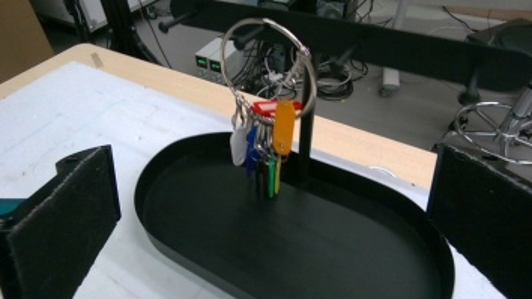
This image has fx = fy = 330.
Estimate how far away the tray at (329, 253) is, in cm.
29.2
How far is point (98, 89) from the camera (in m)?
0.526
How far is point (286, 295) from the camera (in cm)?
27.5
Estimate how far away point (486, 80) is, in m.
0.176
